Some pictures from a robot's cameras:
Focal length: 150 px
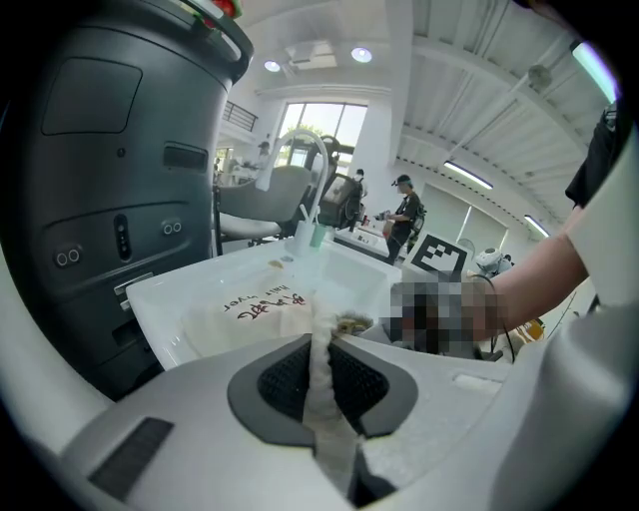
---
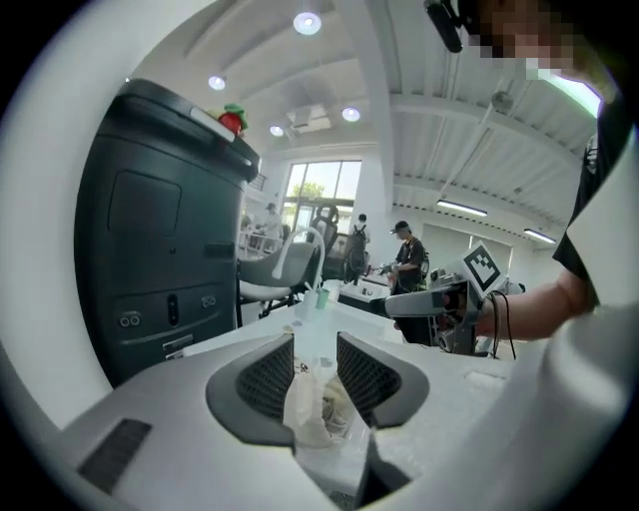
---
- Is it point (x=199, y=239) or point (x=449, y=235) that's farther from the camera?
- point (x=449, y=235)
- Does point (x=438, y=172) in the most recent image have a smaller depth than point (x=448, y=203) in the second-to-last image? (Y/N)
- Y
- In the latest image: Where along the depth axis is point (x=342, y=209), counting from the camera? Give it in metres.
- 5.52 m
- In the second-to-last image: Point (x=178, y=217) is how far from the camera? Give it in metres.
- 0.28 m
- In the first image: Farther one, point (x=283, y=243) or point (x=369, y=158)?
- point (x=369, y=158)
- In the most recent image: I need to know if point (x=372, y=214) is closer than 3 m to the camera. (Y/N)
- N
